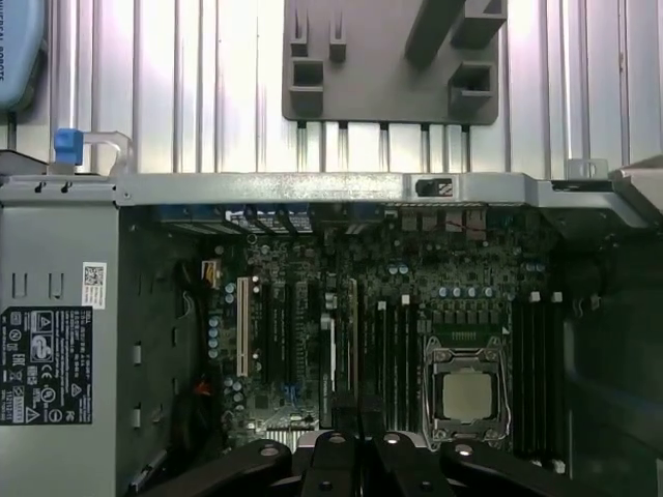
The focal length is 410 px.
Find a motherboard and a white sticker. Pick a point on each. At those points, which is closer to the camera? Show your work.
Motherboard: pixel (385, 308), depth ≈ 36.7 cm
White sticker: pixel (93, 297), depth ≈ 22.2 cm
Comparison: 22.2 < 36.7
Closer: white sticker
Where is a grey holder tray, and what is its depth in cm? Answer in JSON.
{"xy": [390, 61], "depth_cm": 39.2}
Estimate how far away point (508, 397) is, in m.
0.367
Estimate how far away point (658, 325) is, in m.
0.260
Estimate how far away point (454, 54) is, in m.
0.394
